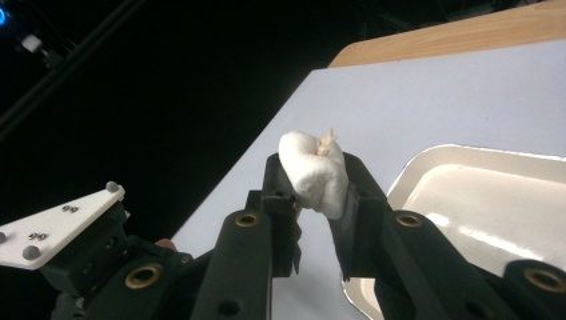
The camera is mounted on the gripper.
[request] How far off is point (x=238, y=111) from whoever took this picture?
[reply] Depth: 113.7 cm.
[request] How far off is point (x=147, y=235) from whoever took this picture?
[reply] Depth: 109.1 cm.
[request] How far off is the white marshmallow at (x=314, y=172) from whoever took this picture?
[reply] Depth: 8.2 cm.
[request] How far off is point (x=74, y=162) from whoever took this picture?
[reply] Depth: 93.1 cm.
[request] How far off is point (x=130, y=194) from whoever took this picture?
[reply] Depth: 102.4 cm.
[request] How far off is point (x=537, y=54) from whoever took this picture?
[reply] Depth: 25.8 cm.
